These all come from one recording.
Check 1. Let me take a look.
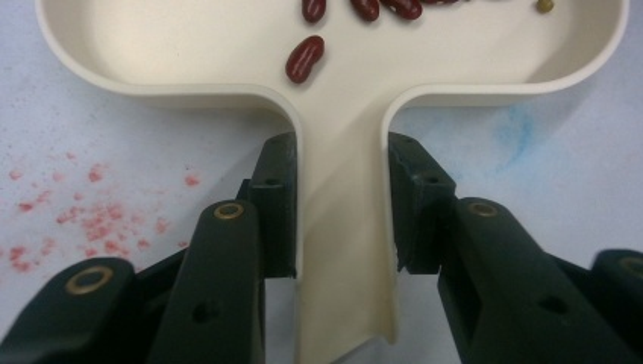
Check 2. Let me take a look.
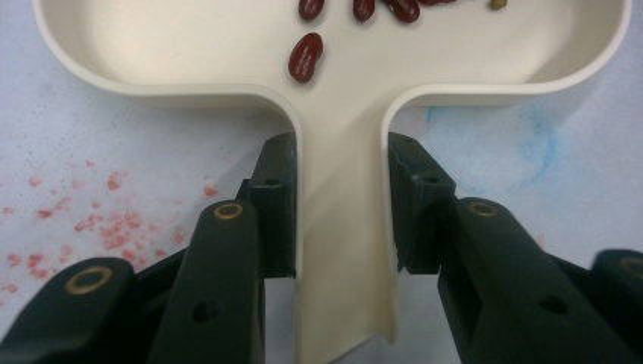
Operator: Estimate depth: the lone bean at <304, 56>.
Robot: around 10.0 cm
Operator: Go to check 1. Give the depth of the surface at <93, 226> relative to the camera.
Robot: around 10.9 cm
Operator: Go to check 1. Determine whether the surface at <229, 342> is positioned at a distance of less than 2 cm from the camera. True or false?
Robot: false
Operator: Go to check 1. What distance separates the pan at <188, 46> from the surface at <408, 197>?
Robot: around 8.4 cm
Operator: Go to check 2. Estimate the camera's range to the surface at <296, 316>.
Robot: around 8.7 cm
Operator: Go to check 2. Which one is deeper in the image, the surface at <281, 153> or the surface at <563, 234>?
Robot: the surface at <563, 234>
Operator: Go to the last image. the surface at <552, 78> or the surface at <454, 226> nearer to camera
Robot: the surface at <454, 226>
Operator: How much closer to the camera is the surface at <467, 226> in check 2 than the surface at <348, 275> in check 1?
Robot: 3.6 cm
